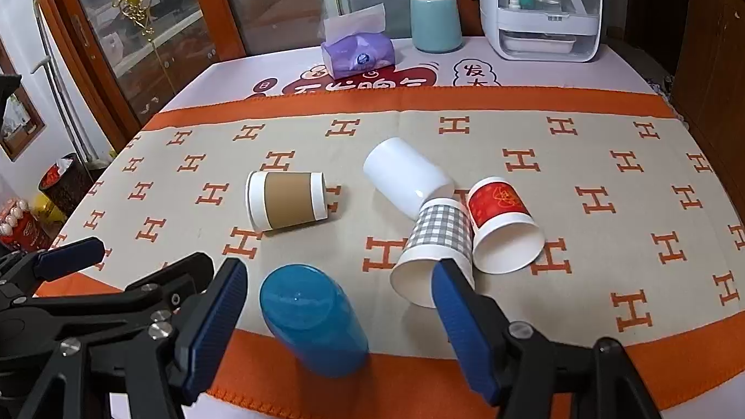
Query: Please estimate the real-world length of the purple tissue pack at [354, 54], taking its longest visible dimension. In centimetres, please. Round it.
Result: 14 centimeters
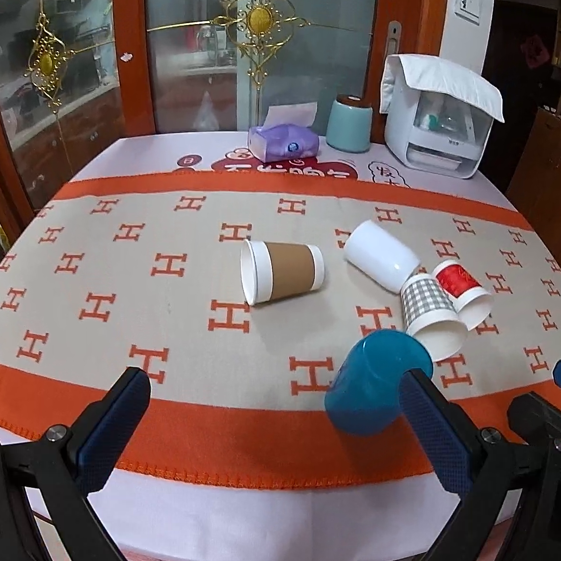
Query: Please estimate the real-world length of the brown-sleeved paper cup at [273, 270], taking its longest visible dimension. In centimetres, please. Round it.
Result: 10 centimeters
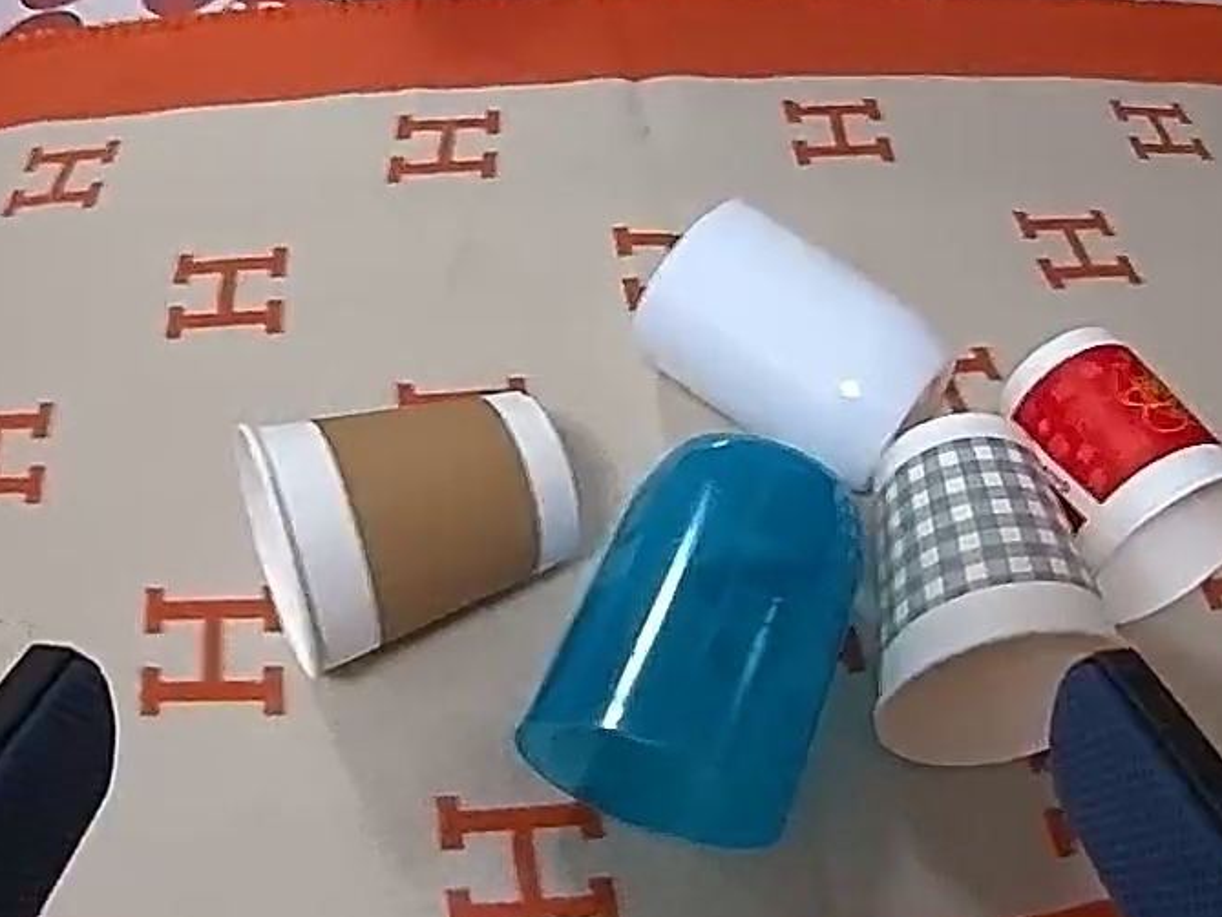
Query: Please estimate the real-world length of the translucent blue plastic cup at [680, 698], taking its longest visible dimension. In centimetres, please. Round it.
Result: 11 centimeters
